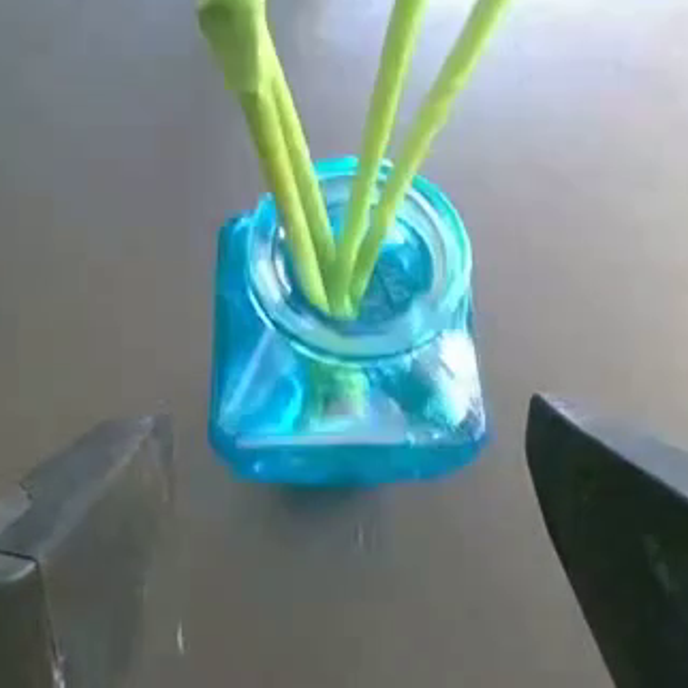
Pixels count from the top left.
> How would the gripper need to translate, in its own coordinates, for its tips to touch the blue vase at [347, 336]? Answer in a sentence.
The three-part move needed to put the fingertips on the blue vase at [347, 336] is 0.2 centimetres to the left, 0.1 centimetres up and 3.3 centimetres forward.
